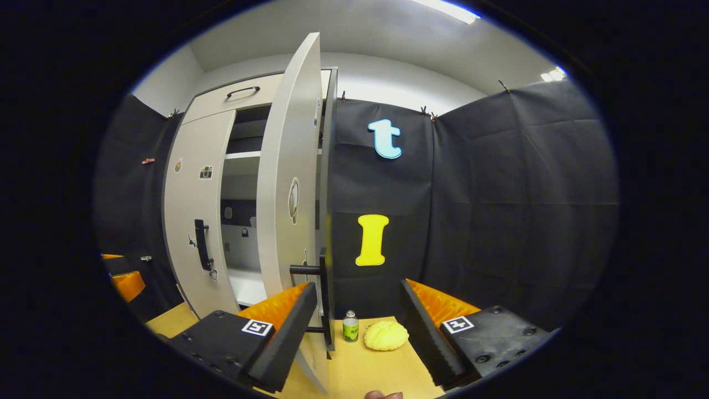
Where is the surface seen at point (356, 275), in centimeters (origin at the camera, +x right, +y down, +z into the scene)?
(0.6, 40.4, 81.4)

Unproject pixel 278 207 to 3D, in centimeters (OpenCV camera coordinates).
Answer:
(-5.4, 0.3, 11.6)

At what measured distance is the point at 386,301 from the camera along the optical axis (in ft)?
2.76

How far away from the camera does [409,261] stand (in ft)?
2.86

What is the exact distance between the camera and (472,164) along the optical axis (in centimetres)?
69.0

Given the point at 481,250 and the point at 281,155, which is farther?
the point at 481,250

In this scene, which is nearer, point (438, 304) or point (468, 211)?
point (438, 304)

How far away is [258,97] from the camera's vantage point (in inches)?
12.33

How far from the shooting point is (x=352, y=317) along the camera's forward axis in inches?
19.84

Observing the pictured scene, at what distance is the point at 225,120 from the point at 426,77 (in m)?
1.87

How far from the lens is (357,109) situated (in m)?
0.85

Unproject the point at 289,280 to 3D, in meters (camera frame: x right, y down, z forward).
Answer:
(-0.056, 0.075, 0.131)

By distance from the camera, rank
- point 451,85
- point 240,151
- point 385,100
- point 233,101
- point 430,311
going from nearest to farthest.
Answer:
1. point 430,311
2. point 233,101
3. point 240,151
4. point 385,100
5. point 451,85

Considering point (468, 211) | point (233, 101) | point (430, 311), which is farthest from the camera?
point (468, 211)

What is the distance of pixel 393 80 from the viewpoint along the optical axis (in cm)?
115.9

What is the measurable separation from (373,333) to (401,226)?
58.2 cm

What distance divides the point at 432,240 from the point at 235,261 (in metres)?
0.93

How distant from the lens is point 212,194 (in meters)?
0.29

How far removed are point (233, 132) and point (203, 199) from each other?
1.006ft

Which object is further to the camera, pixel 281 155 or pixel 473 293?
pixel 473 293

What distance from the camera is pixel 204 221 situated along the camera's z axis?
293 millimetres

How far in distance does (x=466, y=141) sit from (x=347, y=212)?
73.1cm

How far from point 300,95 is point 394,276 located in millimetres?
944
